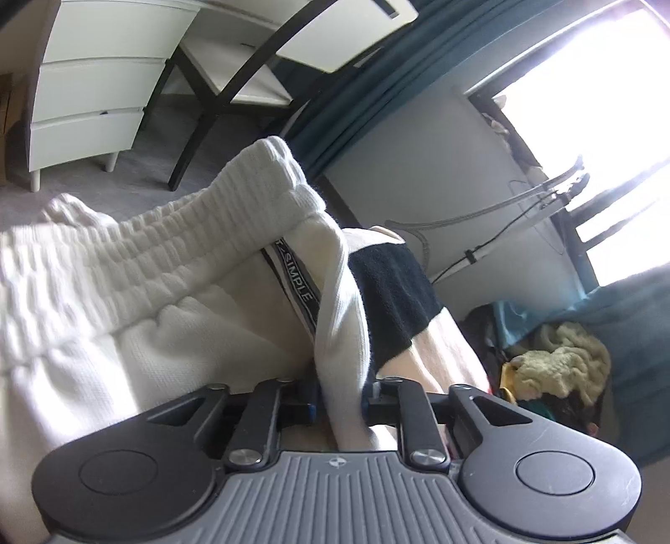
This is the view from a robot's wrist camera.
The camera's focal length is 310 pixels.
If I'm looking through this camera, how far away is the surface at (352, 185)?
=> 58.0 inches
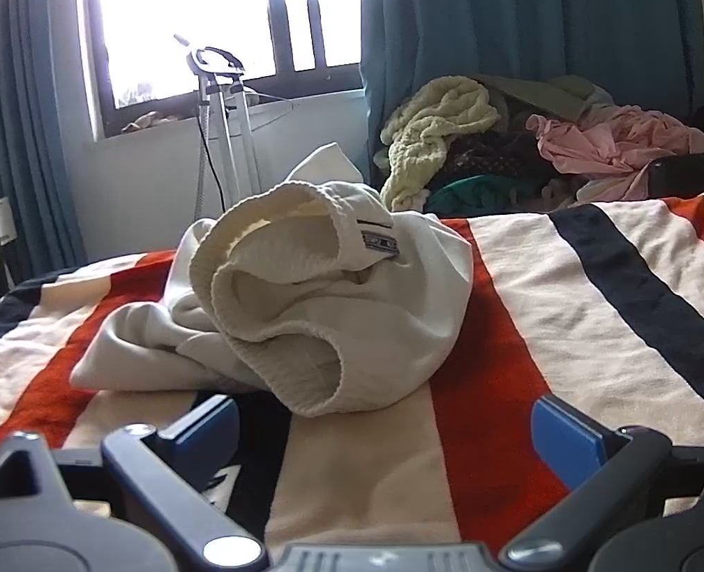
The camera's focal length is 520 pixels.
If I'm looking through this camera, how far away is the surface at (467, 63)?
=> 67.6 inches
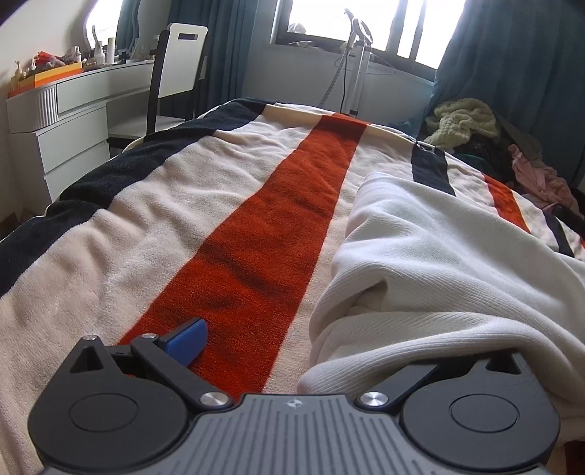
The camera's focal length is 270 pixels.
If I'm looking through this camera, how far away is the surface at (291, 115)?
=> 21.5 inches
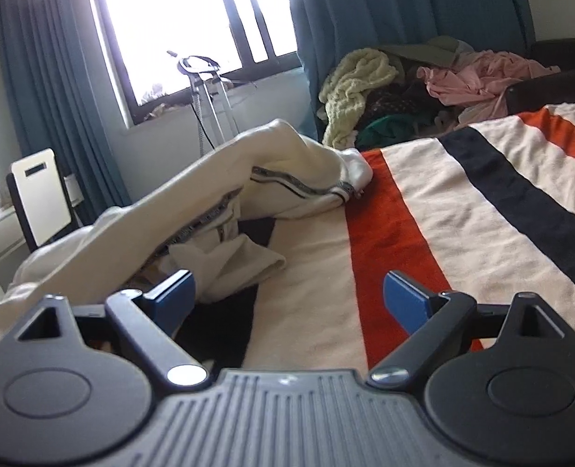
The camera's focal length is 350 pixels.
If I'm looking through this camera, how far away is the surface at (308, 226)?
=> 21.6 inches
